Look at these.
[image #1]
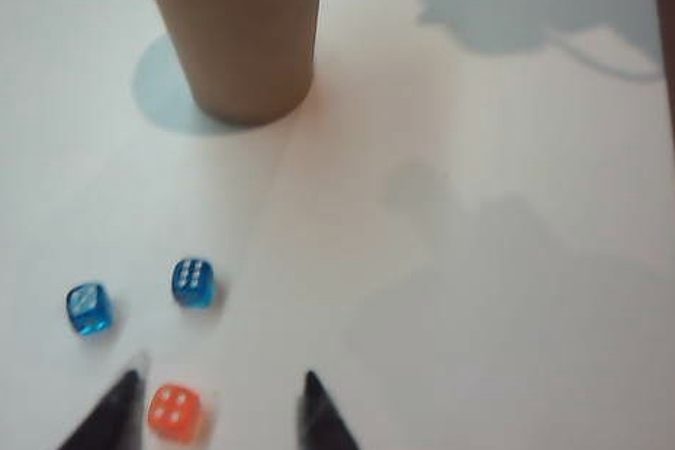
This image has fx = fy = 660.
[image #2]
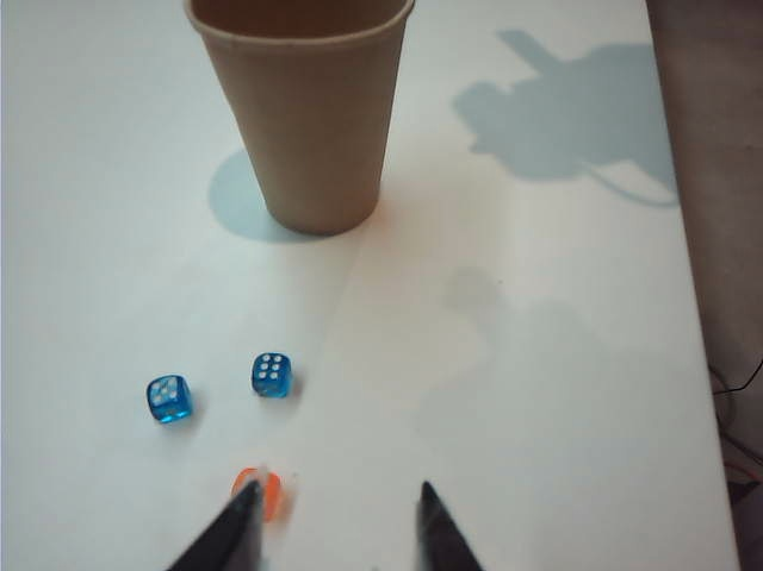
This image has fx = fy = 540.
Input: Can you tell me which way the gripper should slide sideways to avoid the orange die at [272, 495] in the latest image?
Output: Right
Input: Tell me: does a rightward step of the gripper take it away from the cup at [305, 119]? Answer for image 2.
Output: Yep
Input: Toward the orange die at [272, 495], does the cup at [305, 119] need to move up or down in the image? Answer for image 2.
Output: Down
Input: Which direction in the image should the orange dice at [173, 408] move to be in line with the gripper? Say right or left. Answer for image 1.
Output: Right
